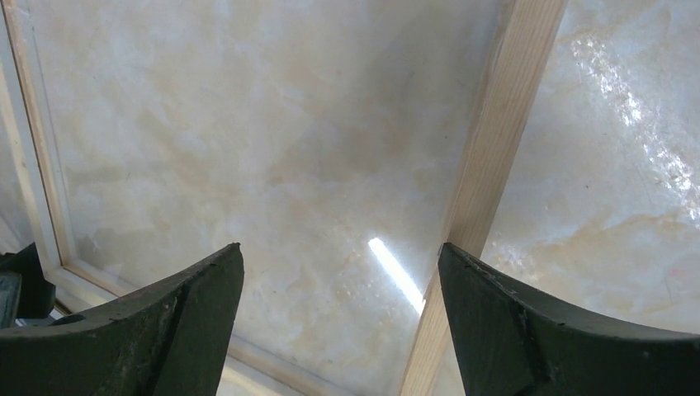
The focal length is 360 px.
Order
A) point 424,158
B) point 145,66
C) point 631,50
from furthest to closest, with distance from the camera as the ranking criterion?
point 145,66
point 424,158
point 631,50

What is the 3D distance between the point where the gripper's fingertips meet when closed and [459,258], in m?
0.049

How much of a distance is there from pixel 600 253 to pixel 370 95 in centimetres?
12.0

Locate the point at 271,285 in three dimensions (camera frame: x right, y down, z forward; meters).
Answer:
(-0.051, 0.055, 0.231)

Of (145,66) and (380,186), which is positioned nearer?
(380,186)

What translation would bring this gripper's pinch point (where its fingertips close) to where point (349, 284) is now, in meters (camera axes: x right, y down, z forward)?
(0.004, 0.028, 0.056)

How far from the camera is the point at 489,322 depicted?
3.75 inches

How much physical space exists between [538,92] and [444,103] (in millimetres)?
36

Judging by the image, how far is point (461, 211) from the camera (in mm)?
153

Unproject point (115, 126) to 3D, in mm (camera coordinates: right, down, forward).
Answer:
(-160, -50, 241)

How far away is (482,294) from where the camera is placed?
0.101 meters

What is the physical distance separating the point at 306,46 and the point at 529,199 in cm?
12.3

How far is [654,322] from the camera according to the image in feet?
0.484

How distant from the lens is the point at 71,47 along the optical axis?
0.233m

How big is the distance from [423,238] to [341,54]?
96 millimetres

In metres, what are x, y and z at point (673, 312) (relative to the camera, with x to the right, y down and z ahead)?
(0.132, 0.046, 0.143)

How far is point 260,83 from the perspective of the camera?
0.609 feet

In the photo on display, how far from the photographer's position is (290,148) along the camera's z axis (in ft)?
0.627

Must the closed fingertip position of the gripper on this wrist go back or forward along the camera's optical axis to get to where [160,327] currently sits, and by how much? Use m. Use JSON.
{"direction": "back", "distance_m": 0.068}

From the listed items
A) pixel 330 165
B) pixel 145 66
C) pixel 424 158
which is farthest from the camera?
pixel 145 66

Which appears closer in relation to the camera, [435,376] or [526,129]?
[526,129]

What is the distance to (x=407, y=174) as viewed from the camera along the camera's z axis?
17.0 centimetres

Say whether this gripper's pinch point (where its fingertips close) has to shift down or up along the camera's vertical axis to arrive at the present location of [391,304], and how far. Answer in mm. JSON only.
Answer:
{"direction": "down", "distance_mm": 38}

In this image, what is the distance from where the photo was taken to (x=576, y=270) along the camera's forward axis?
15.3cm

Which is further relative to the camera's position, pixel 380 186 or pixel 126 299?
pixel 380 186

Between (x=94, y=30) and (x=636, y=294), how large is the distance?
32.3 centimetres

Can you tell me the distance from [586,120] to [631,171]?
0.084 feet
